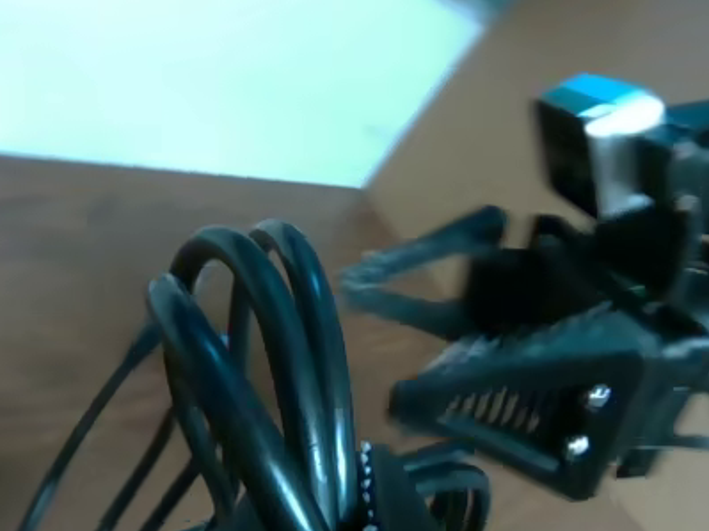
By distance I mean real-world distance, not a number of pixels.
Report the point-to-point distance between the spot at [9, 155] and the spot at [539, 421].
Around 640 mm.
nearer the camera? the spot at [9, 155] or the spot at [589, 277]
The spot at [589, 277].
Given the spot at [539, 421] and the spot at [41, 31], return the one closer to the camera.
The spot at [539, 421].
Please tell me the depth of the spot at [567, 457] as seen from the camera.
Around 188 mm.
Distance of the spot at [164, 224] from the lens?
Around 692 mm.
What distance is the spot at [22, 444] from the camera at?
Around 411 mm.
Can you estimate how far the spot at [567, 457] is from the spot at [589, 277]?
Around 69 mm.
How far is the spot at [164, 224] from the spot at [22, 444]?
Around 335 mm.
